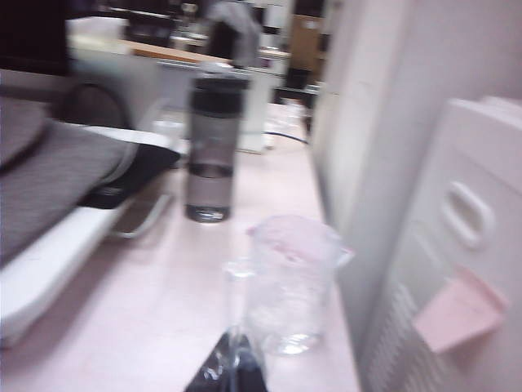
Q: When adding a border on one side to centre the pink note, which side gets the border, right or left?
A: right
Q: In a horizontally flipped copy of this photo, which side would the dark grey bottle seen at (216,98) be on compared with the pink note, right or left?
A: right
